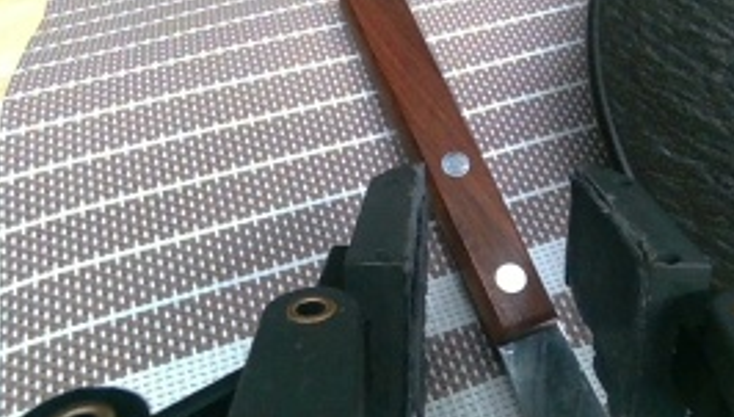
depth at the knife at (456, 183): 11 cm.
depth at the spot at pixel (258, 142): 14 cm.
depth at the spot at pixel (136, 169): 14 cm.
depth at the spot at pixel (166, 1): 18 cm.
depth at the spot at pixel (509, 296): 10 cm.
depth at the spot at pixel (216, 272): 13 cm.
